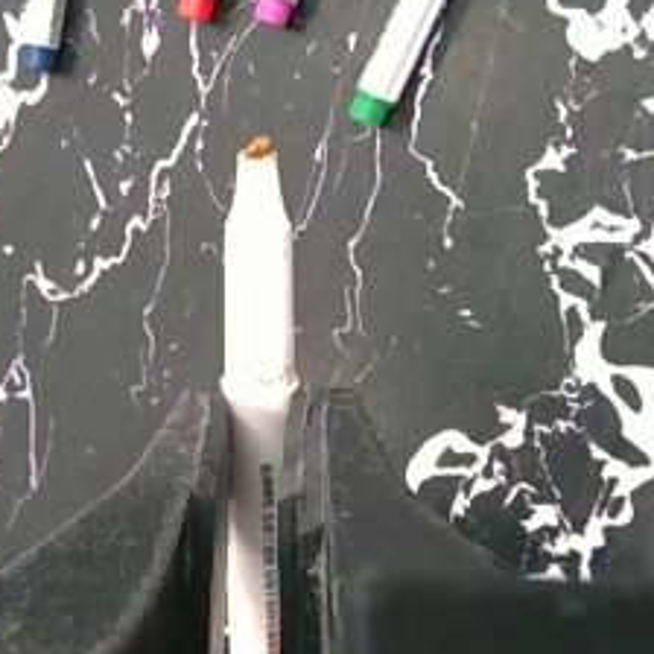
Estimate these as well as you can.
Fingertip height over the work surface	127 mm
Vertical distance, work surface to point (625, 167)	0 mm
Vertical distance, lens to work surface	249 mm
